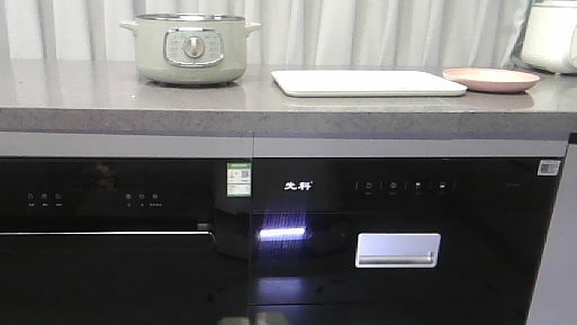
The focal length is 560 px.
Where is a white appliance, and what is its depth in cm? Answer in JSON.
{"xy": [571, 34], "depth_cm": 136.9}
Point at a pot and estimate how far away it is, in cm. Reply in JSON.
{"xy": [185, 47], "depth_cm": 110.7}
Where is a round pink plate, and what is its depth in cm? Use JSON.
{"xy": [481, 79], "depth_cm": 124.6}
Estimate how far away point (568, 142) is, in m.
1.037
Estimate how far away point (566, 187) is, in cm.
106.6
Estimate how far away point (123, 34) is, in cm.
152.1
